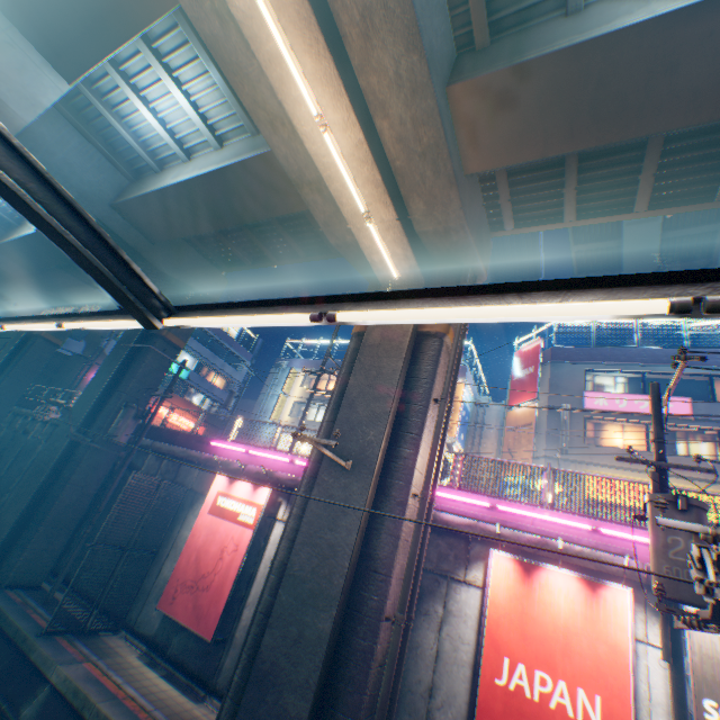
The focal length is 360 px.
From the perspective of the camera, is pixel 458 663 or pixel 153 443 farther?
pixel 153 443

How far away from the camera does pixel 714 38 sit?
6.07 metres

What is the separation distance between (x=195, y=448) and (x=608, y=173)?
18.0 metres

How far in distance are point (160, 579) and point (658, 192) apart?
20.0 m

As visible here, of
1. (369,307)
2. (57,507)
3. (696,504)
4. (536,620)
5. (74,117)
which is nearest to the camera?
(369,307)

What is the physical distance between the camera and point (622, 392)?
2022cm

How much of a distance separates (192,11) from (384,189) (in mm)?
5063

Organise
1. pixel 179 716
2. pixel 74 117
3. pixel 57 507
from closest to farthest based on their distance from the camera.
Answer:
pixel 179 716
pixel 74 117
pixel 57 507

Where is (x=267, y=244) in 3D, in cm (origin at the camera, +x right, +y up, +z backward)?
(-433, 538, -1678)

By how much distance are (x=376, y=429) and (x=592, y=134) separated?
820 centimetres

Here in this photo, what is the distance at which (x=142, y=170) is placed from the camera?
14812mm

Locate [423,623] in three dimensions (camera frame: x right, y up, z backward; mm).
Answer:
(1575, -6538, -8922)

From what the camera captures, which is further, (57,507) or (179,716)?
(57,507)

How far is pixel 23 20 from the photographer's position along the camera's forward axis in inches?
361

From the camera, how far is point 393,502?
8445mm

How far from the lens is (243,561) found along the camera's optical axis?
36.4 ft

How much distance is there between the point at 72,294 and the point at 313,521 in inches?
1046

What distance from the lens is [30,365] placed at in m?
23.8

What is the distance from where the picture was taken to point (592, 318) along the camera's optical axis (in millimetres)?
2209

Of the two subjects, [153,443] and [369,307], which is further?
[153,443]

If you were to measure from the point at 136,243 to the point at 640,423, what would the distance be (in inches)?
1025

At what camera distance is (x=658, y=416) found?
7863mm

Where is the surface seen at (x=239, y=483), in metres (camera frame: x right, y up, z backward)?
(-4.28, -4.35, -12.73)
